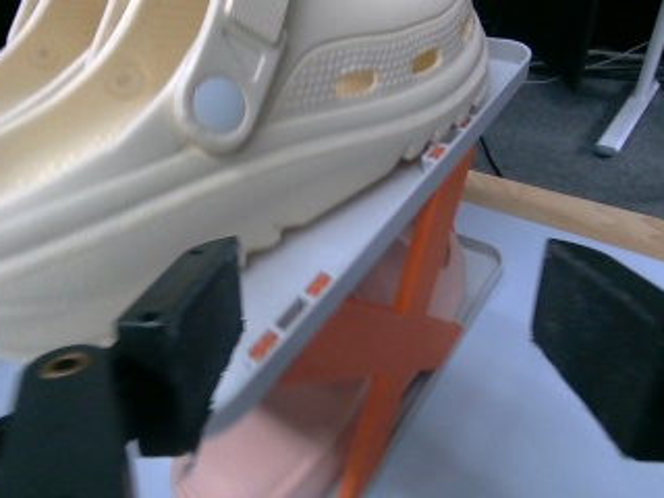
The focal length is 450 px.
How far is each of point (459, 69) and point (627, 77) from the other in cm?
189.1

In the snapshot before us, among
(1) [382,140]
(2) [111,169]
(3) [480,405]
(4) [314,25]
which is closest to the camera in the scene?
(2) [111,169]

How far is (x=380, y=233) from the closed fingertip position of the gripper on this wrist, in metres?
0.051

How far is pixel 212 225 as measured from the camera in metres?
0.147

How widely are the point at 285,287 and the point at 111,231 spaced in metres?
0.054

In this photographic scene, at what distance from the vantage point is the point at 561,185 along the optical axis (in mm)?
1318

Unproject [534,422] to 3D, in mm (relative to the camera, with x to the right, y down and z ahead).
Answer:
(122, 104, 267)

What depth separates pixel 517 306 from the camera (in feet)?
1.072

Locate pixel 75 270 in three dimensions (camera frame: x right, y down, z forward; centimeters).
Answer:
(-7.5, 0.6, 13.4)

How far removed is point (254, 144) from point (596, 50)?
2038 mm

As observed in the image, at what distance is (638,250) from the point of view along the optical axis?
36.5 centimetres

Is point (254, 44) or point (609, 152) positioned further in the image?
point (609, 152)

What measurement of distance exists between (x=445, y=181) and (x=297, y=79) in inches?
3.16

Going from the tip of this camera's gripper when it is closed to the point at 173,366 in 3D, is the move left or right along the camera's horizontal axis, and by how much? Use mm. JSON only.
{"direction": "left", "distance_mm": 36}

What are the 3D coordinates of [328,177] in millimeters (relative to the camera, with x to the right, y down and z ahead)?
(-1, -26, 164)

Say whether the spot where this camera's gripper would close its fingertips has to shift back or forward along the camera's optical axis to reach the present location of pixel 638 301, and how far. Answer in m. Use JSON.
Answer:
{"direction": "back", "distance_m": 0.042}

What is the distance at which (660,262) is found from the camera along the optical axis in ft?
1.085

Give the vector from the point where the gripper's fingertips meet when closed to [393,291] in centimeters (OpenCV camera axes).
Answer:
(1.6, 1.3, 9.5)

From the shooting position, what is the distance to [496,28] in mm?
1650

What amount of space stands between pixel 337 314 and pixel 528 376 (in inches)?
7.29

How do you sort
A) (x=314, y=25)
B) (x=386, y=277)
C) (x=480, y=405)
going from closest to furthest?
(x=314, y=25) < (x=386, y=277) < (x=480, y=405)

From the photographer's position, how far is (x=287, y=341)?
134mm

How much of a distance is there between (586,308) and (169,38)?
192 millimetres

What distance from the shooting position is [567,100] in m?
1.642

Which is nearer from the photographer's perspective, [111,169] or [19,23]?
[111,169]

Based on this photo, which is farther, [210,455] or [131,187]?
[210,455]

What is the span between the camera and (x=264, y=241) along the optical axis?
159mm
